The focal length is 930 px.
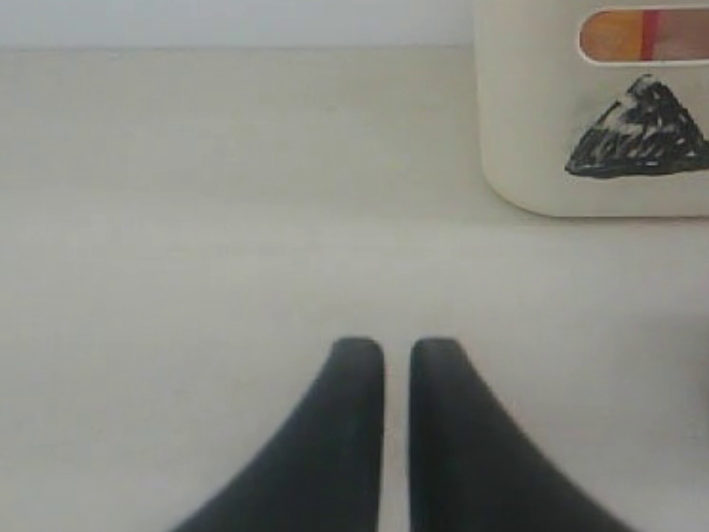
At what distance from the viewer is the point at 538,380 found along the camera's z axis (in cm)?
39.0

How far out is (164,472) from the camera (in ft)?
1.203

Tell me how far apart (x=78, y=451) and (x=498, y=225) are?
229mm

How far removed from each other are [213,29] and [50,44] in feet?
0.413

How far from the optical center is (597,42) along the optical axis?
0.429 metres

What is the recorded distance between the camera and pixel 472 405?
98 mm

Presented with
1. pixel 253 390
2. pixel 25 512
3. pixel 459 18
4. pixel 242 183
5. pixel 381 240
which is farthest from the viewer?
pixel 459 18

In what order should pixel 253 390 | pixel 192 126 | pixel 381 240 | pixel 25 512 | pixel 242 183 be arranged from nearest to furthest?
pixel 25 512, pixel 253 390, pixel 381 240, pixel 242 183, pixel 192 126

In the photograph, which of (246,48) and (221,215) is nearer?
(221,215)

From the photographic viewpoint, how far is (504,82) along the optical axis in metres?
0.445

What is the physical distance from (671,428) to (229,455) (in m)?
0.171

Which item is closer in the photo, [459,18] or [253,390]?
[253,390]

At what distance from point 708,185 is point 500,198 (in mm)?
107

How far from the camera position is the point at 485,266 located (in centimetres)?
45.6

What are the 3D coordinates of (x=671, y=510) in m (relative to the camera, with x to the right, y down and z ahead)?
(0.112, 0.085, 0.334)

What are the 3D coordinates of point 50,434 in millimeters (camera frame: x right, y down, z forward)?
(-120, 66, 388)

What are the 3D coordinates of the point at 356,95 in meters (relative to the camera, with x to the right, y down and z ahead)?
(0.001, -0.114, 0.619)

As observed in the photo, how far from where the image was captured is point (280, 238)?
0.488 m

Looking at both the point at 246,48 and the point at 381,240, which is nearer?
the point at 381,240

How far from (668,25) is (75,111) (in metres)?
0.386

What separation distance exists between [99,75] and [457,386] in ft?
2.042

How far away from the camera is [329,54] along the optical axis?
2.234 feet

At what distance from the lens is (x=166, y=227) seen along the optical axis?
50.4cm
